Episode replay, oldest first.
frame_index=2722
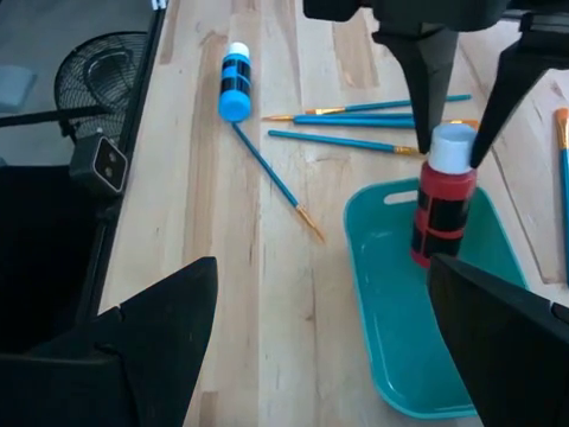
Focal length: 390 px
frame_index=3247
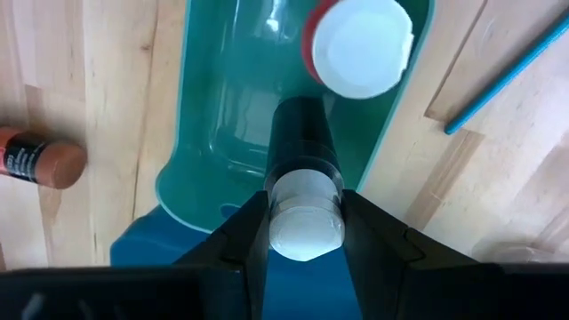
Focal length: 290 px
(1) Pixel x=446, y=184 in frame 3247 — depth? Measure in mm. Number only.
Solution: 204
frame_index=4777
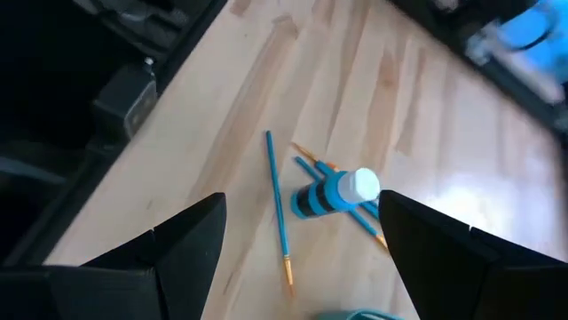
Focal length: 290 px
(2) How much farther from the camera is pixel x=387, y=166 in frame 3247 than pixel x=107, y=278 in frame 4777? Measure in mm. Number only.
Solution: 156
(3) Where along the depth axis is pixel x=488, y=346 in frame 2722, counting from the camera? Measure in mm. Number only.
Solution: 79
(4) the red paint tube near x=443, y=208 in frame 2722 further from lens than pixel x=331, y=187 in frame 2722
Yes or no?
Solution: No.
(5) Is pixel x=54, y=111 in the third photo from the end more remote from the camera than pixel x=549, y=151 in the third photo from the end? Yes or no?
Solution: Yes.
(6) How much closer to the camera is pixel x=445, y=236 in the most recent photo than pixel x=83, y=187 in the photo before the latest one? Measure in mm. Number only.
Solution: 165
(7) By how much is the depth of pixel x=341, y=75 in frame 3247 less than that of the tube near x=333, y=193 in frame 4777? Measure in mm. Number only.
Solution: 162
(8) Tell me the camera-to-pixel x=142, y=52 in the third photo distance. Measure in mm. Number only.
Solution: 283
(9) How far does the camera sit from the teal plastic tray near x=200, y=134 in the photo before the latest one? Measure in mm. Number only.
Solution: 189
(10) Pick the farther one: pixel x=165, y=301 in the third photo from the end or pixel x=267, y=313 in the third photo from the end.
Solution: pixel x=267, y=313 in the third photo from the end
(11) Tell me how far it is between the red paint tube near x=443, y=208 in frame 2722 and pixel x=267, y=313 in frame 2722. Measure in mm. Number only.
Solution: 158
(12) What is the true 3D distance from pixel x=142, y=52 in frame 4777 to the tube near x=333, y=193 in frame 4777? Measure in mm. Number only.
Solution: 228
